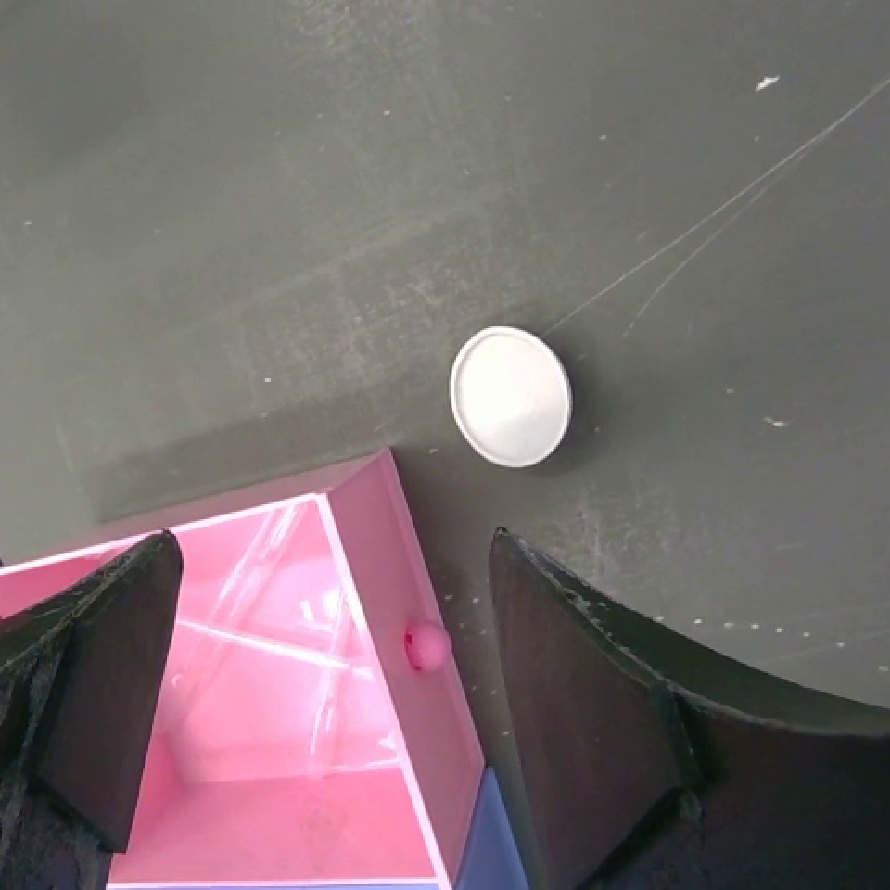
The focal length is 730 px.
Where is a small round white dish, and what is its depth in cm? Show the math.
Location: (510, 388)
Opposite edges: (461, 348), (557, 444)
Size in the image = sqrt((557 - 461)**2 + (444 - 348)**2) = 136 px
Actual size ~ 5.2 cm
Distance = focal length * actual size / size in the image = 730 * 5.2 / 136 = 27.9 cm
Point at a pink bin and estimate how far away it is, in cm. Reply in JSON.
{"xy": [312, 761], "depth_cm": 34.8}
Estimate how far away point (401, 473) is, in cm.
30.7
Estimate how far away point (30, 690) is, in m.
0.077
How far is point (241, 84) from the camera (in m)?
0.294
